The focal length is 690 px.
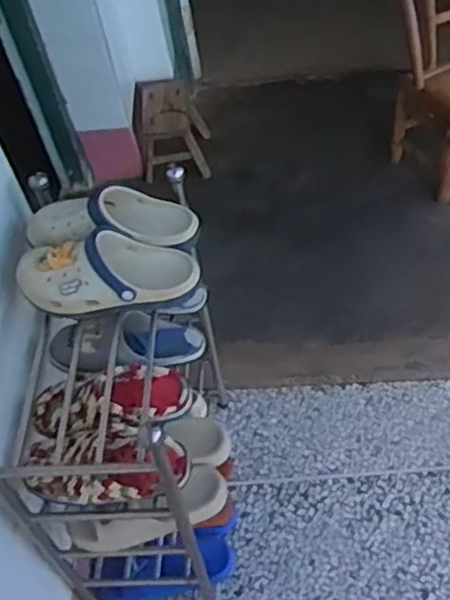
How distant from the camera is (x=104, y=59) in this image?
2.062m

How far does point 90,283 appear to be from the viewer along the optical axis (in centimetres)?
104.8

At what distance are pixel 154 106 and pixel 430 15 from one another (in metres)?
0.930

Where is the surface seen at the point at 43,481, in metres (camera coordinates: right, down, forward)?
(-0.266, 0.268, 1.038)

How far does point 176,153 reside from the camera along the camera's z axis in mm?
2451

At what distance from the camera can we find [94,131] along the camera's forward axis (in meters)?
2.286

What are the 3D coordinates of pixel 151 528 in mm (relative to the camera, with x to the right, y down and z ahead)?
(-124, 390, 1182)

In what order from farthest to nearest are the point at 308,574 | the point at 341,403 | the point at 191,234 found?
the point at 341,403, the point at 308,574, the point at 191,234

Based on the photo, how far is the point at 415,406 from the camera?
168.9 cm

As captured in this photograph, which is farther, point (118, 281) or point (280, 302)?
point (280, 302)

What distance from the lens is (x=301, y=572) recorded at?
4.863 feet

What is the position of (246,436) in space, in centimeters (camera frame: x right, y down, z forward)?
(5.4, 33.7, 170.0)

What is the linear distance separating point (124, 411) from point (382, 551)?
2.466 feet

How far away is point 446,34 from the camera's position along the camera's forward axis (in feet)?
6.845

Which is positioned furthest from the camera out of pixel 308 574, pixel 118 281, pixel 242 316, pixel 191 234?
pixel 242 316

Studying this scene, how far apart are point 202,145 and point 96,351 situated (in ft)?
4.702

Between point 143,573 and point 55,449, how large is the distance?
0.438 metres

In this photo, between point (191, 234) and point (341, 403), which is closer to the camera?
point (191, 234)

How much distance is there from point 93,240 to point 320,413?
0.876m

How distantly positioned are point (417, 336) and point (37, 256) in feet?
3.768

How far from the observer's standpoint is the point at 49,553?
1220 mm

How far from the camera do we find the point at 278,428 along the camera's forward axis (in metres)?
1.697

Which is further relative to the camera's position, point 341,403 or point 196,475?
point 341,403
